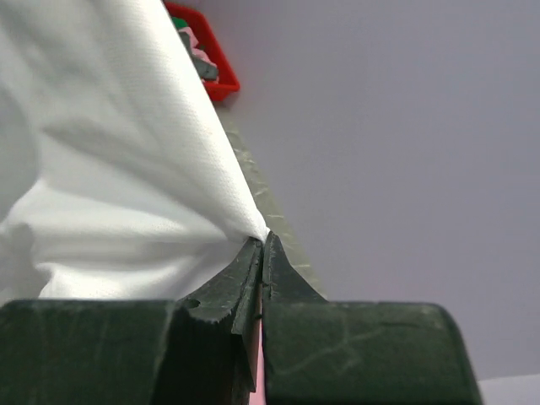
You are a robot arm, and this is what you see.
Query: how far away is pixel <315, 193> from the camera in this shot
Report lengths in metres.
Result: Approximately 0.847 metres.
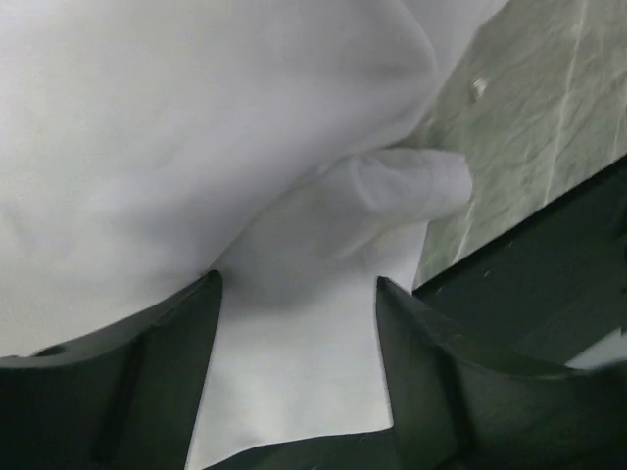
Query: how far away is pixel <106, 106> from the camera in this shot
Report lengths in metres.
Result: Approximately 0.114 metres.
